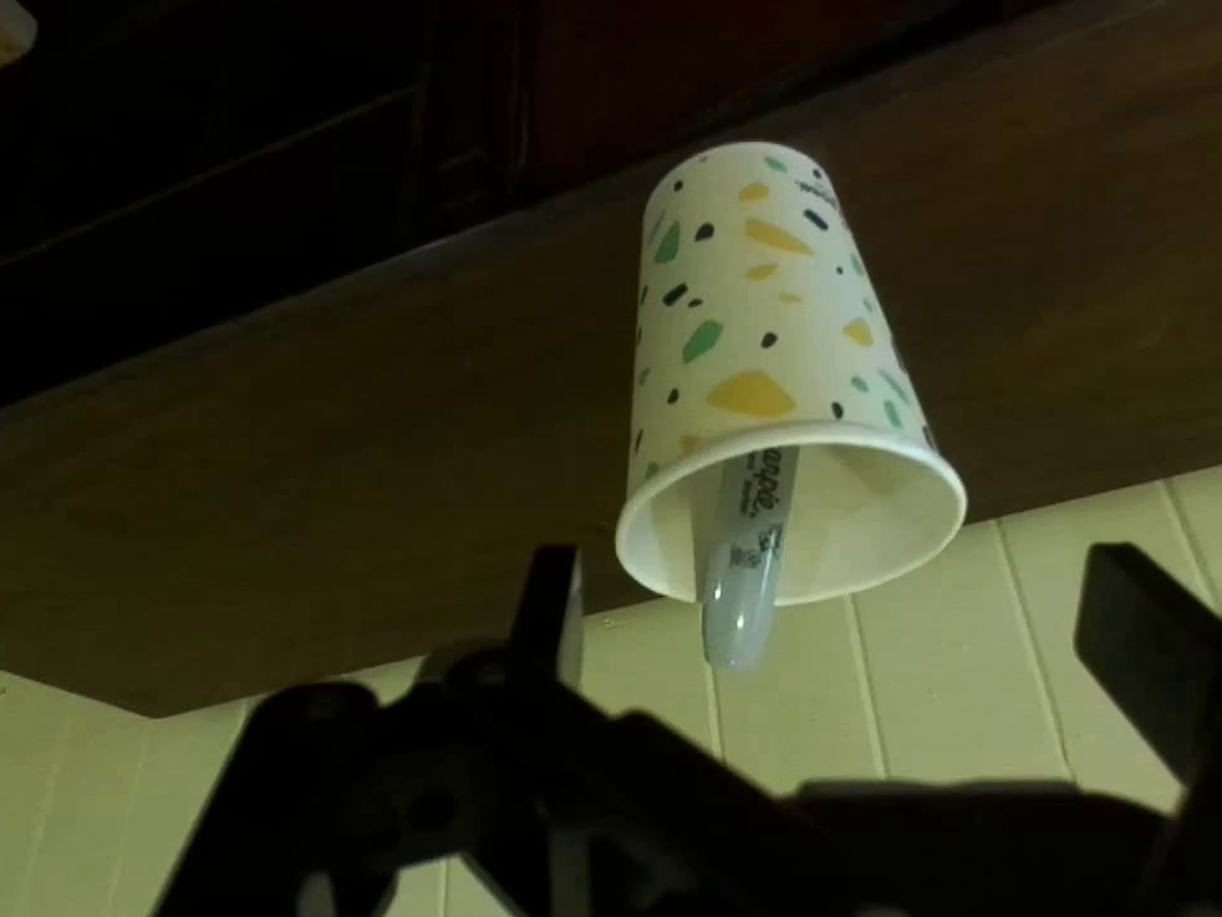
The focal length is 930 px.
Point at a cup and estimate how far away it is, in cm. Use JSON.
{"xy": [772, 306], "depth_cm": 22.2}
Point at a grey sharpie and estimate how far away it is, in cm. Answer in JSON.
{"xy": [740, 599], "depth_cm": 25.1}
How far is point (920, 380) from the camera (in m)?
0.37
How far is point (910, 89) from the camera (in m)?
0.26
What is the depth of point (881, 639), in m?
0.47
